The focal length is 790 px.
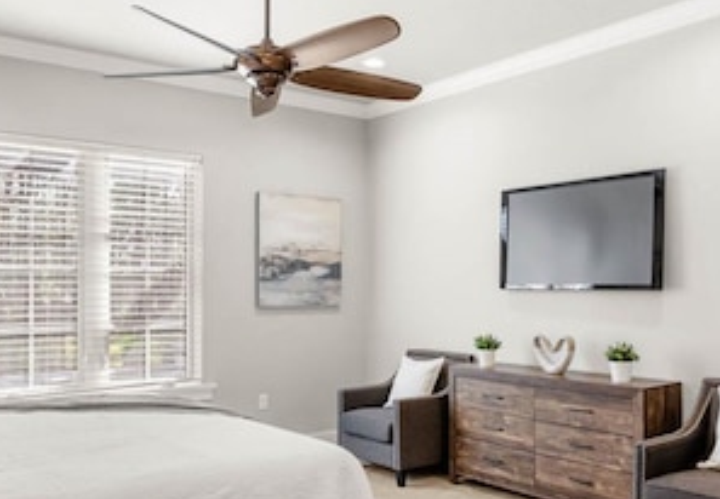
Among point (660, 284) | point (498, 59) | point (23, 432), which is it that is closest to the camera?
point (23, 432)

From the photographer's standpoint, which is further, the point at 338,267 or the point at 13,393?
the point at 338,267

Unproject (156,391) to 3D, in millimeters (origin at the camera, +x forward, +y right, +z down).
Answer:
(5165, -1365, 951)

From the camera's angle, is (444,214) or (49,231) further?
(444,214)

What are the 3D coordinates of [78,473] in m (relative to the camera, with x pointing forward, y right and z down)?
(2.19, -0.81, 0.64)

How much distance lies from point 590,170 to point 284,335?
7.99 ft

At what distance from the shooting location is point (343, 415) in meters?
5.47

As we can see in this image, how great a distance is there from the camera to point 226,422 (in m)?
3.06

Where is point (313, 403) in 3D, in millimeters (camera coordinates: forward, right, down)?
(5975, -360, 1183)

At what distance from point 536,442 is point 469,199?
180 cm

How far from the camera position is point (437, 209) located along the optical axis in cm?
582

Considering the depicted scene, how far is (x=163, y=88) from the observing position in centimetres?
534

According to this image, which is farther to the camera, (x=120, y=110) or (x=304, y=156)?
(x=304, y=156)

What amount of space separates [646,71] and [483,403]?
2.13 metres

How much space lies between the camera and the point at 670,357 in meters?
4.39

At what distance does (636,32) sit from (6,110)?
3671mm

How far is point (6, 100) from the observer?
4683 millimetres

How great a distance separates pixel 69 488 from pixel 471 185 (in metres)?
3.98

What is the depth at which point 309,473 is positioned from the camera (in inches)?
99.4

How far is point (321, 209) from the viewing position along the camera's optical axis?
608cm

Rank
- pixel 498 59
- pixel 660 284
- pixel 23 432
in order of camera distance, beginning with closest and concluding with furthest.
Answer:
pixel 23 432, pixel 660 284, pixel 498 59

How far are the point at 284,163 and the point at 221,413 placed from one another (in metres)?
2.95

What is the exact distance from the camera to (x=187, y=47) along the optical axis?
4.86 metres
